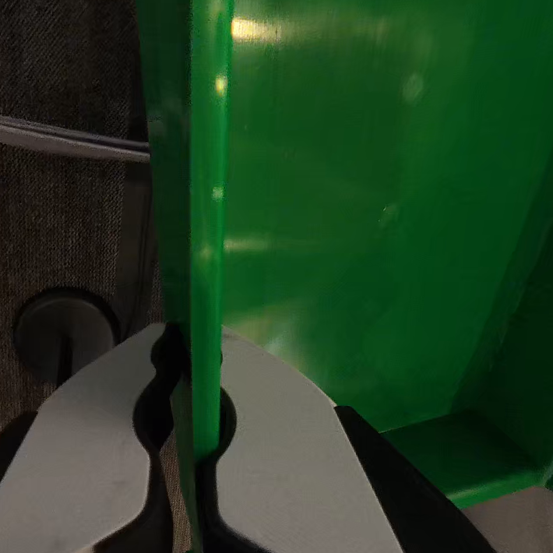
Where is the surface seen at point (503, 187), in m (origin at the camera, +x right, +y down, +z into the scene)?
(0.090, -0.033, 0.225)

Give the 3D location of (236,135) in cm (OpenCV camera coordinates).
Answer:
(-1.5, -4.2, 15.7)

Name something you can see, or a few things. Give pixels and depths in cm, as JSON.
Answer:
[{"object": "green plastic bin", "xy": [391, 165], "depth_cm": 19.3}]

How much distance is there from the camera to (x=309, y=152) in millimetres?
174

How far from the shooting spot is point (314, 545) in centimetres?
6.4

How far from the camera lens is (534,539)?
502 mm

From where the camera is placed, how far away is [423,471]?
0.765 ft

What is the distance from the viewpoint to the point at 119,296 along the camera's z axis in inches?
41.95

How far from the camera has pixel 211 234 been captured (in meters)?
0.079

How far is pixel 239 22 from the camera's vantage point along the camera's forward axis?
0.486 ft

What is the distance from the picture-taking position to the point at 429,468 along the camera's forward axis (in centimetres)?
23.5
